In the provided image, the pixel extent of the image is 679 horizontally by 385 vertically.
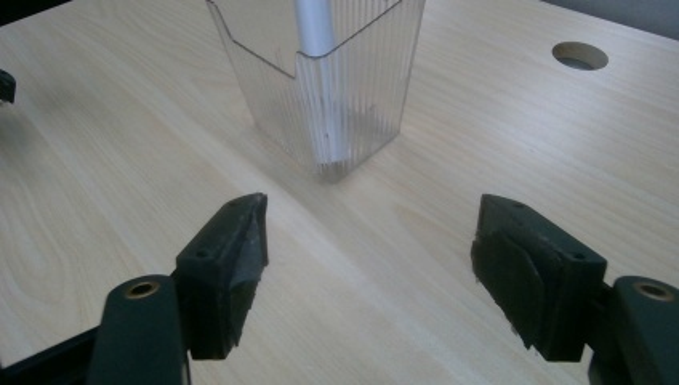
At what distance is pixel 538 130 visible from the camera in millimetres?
281

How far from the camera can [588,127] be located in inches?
11.07

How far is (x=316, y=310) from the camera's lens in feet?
0.669

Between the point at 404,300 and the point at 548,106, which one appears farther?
the point at 548,106

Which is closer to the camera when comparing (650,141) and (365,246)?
(365,246)

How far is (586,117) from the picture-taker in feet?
0.944

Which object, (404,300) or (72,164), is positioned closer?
(404,300)

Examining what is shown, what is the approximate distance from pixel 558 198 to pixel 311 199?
0.568 ft

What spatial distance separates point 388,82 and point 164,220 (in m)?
0.181

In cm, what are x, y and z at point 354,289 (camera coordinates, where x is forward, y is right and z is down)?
(21.0, 1.0, 5.9)

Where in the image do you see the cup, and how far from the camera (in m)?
(329,89), 0.182 m

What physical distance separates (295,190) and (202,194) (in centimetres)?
6.9

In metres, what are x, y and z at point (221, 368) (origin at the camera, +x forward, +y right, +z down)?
(0.187, -0.063, 0.095)

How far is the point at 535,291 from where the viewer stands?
2.79 inches

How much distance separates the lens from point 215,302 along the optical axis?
2.61 inches

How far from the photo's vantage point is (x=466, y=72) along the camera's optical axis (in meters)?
0.330

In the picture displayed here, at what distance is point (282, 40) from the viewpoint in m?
0.272

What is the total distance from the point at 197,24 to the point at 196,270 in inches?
16.65
